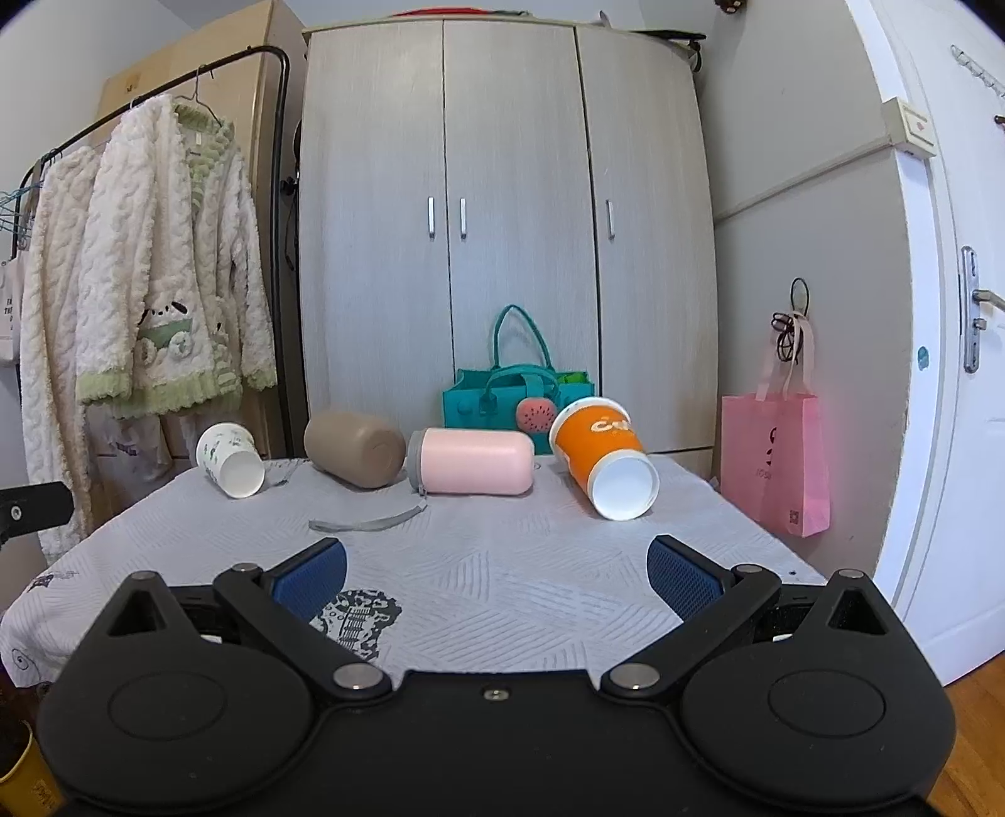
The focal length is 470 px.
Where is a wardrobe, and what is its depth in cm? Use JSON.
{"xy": [483, 166], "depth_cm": 96.6}
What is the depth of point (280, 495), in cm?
43.5
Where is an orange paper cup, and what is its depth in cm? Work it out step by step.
Position in the image: (591, 438)
Endpoints: (576, 481), (636, 437)
Apparent span = sqrt((636 - 576)^2 + (481 - 437)^2) = 74 px
Physical span: about 6.6 cm
Distance = focal length * physical span / apparent span = 470 * 6.6 / 74 = 41.9 cm
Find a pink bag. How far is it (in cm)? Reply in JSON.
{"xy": [776, 481], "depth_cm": 80.8}
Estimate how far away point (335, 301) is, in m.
0.993
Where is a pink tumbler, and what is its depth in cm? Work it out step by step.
Position in the image: (448, 460)
Endpoints: (406, 459), (532, 463)
Apparent span = sqrt((532 - 406)^2 + (463 - 459)^2) = 126 px
Physical span: about 11.7 cm
Distance = focal length * physical span / apparent span = 470 * 11.7 / 126 = 43.6 cm
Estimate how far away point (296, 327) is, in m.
1.155
